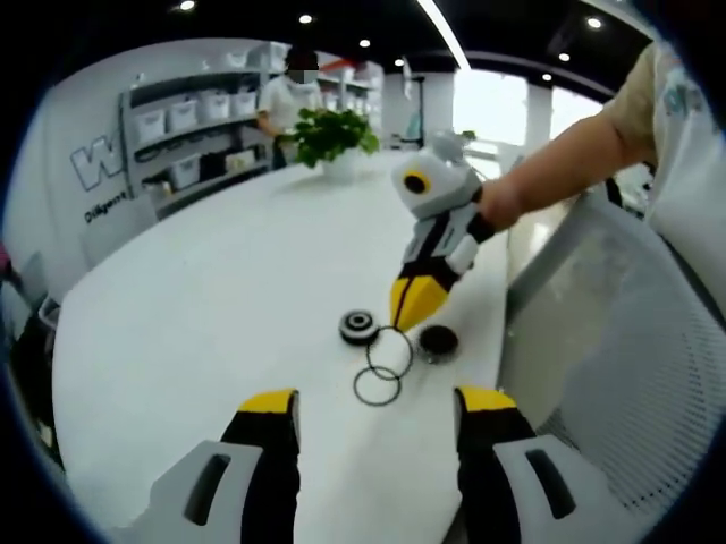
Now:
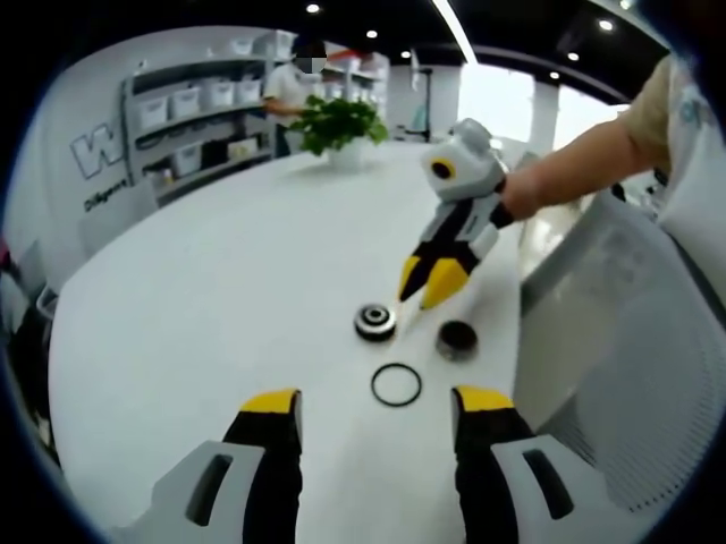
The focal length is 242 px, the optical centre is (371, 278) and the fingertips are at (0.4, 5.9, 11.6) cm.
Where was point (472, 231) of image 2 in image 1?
[448, 245]
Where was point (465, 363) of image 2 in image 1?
[446, 366]
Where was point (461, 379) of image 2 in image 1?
[443, 380]
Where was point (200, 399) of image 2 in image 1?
[198, 405]
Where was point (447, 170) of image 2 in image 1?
[421, 183]
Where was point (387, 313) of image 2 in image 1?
[370, 319]
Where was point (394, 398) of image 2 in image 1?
[374, 398]
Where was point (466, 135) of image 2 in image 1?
[439, 145]
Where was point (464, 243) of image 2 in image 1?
[441, 257]
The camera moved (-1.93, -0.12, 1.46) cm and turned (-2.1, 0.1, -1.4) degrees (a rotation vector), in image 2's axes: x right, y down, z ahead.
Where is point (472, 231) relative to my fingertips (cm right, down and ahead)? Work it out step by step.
Match in image 1: (448, 245)
Lens distortion: too large to triangulate
Depth by eye ≈ 20.3 cm
Right of the camera ≈ 9.2 cm
Down from the camera ≈ -4.2 cm
Offset = (right, down, depth) - fingertips = (9.2, -4.2, 20.3) - (0.4, 5.9, 11.6) = (8.8, -10.1, 8.7) cm
If I closed now, would that point be between the fingertips? no
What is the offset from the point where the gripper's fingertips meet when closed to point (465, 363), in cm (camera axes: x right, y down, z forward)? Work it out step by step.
Match in image 1: (446, 366)
Lens distortion: too large to triangulate
Depth by eye ≈ 21.6 cm
Right of the camera ≈ 9.3 cm
Down from the camera ≈ 8.4 cm
Offset = (right, down, depth) - fingertips = (9.3, 8.4, 21.6) - (0.4, 5.9, 11.6) = (8.9, 2.5, 10.0) cm
If I closed now, would that point be between the fingertips? no
